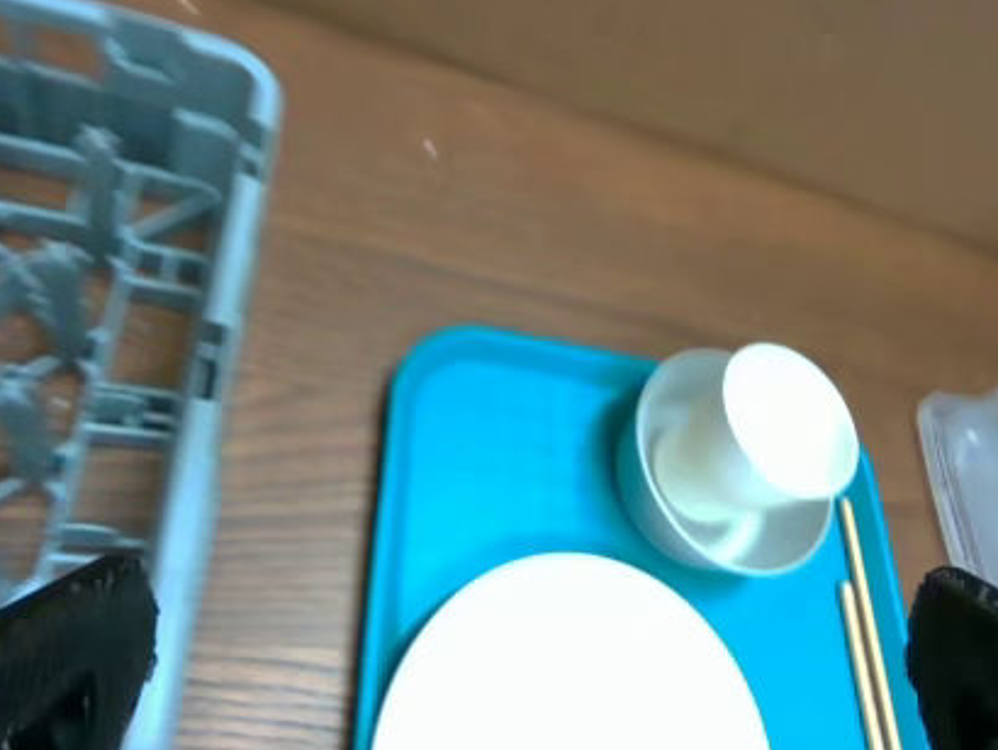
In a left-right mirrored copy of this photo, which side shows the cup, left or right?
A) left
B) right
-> A
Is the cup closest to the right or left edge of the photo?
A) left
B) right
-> B
